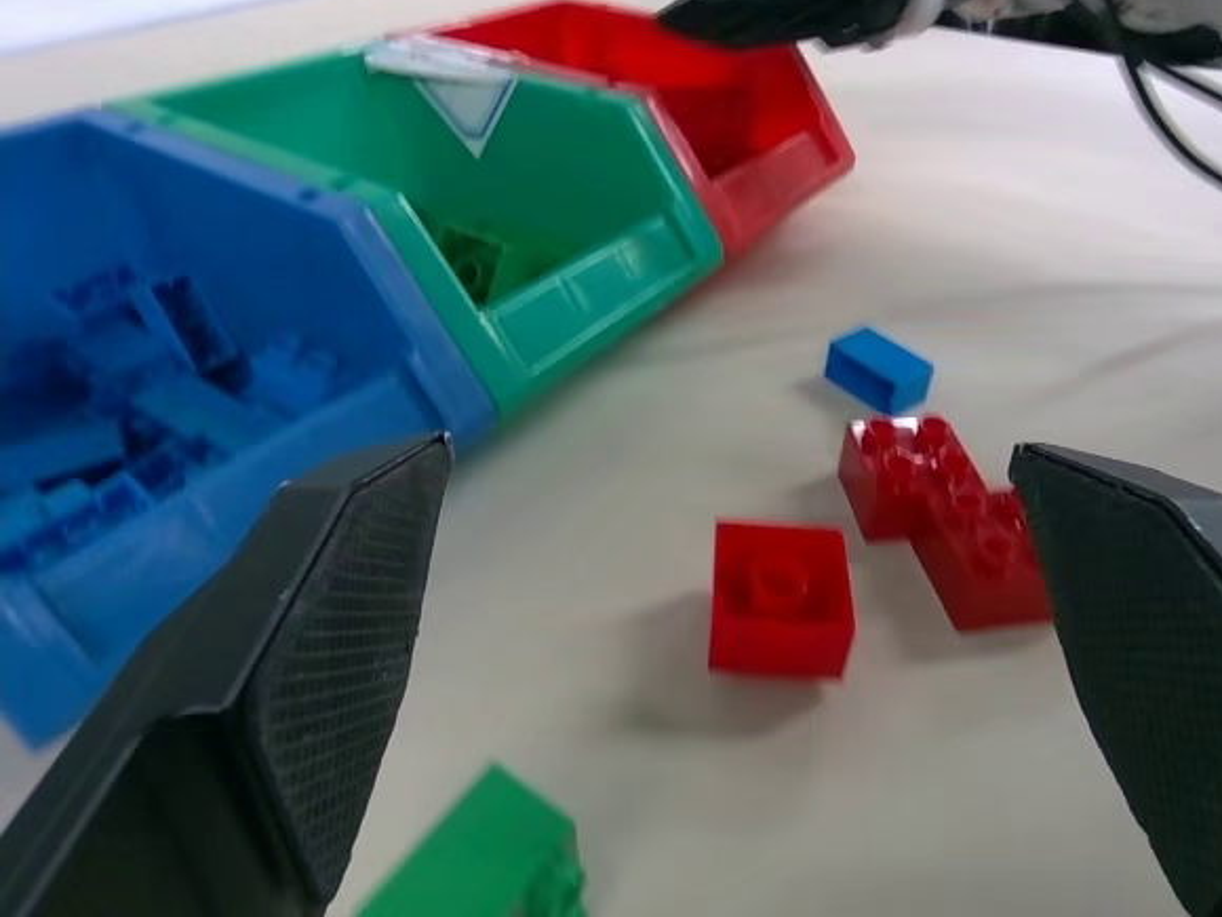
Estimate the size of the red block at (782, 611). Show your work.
Physical size ≈ 3.5 cm
Opposite edges: (779, 677), (788, 528)
Size in pixels = √((788 − 779)² + (677 − 528)²) = 149 px
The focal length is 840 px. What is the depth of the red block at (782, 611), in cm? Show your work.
Distance from the camera = focal length × physical size / size in pixels = 840 × 3.5 / 149 = 19.7 cm
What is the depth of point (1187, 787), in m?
0.07
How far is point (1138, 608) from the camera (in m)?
0.08
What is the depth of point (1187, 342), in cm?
31.9
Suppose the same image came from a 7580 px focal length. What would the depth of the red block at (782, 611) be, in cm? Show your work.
Distance from the camera = focal length × physical size / size in pixels = 7580 × 3.5 / 149 = 178.1 cm
